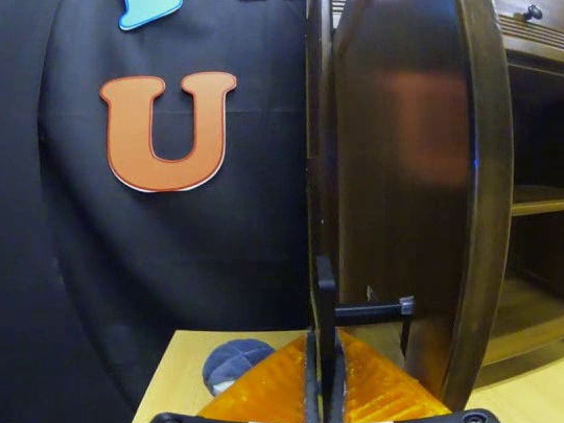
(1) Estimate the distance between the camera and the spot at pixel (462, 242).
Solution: 10.2 centimeters
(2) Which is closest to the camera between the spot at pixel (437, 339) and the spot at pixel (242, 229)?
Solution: The spot at pixel (437, 339)
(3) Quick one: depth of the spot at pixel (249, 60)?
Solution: 67.6 centimeters
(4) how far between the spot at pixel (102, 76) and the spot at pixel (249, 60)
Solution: 34.7 centimeters
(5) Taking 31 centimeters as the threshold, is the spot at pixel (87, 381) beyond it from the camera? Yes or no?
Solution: Yes
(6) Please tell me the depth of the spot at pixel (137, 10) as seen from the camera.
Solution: 61.6 centimeters
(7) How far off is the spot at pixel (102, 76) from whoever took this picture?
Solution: 63.2 centimeters
